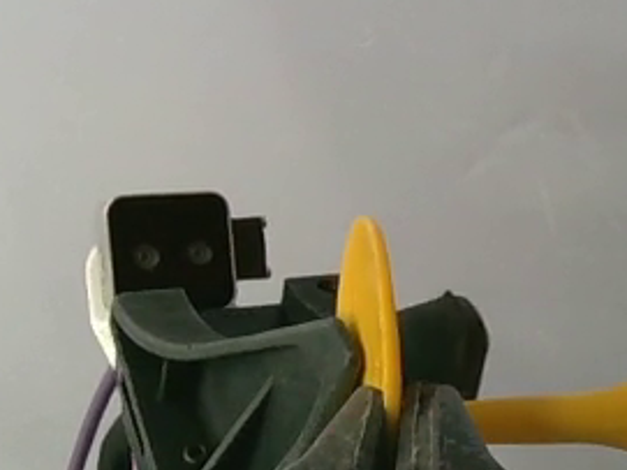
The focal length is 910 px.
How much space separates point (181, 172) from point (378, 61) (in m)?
0.14

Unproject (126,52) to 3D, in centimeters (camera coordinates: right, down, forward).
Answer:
(-11.0, -10.9, 57.6)

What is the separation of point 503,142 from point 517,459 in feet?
0.82

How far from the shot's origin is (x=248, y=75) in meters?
0.57

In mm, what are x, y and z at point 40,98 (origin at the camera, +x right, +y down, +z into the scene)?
(-164, -82, 593)

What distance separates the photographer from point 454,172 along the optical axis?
0.58 metres

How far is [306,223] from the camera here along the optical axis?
607 mm

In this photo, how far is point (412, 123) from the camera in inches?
22.67

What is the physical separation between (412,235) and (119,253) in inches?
12.42

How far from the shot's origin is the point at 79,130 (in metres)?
0.60

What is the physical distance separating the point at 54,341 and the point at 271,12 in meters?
0.28

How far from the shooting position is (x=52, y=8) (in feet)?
1.87

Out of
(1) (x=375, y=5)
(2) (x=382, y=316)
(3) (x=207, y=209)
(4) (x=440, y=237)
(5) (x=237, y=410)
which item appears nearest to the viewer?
(2) (x=382, y=316)

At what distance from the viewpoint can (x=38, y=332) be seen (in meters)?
0.66

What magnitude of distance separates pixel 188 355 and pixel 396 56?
35.8 cm

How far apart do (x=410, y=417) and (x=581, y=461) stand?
1.908ft

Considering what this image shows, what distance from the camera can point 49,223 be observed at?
624mm

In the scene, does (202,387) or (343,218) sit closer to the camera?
(202,387)

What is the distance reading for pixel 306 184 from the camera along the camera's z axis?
0.60 meters

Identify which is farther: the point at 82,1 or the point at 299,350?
the point at 82,1

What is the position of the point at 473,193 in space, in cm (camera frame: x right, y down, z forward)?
(10.4, -2.7, 58.9)

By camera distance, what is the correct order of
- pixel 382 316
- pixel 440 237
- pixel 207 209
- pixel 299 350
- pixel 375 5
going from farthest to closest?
pixel 440 237 → pixel 375 5 → pixel 207 209 → pixel 299 350 → pixel 382 316
